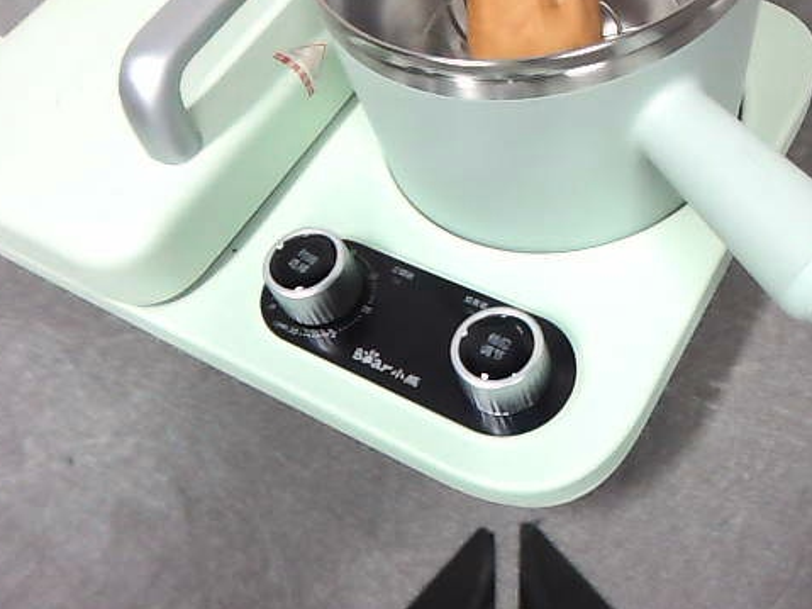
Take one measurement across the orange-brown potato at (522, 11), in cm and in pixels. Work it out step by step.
Physical span ≈ 4.7 cm
Endpoints: (468, 11), (600, 11)
Span in pixels = 600 - 468 = 132 px
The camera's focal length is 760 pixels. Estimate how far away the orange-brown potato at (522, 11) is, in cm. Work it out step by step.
Depth = focal length * physical span / span in pixels = 760 * 4.7 / 132 = 27.1 cm
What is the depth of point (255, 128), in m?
0.316
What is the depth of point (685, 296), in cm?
28.5
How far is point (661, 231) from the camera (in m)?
0.299
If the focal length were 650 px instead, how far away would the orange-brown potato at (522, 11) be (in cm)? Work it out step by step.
Depth = focal length * physical span / span in pixels = 650 * 4.7 / 132 = 23.1 cm
